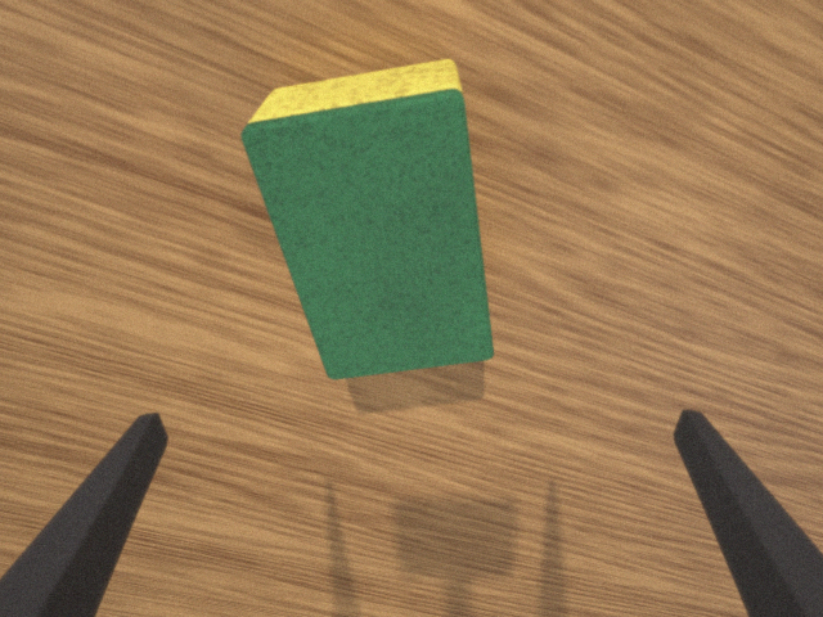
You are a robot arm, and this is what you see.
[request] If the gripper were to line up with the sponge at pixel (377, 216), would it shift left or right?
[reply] Left
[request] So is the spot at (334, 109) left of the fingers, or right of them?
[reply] Left
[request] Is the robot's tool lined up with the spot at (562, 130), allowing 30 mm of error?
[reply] No
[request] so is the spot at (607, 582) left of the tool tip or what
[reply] No
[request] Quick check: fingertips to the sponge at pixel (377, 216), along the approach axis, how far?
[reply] 6.3 cm
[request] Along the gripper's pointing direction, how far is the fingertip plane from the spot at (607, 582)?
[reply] 10.2 cm
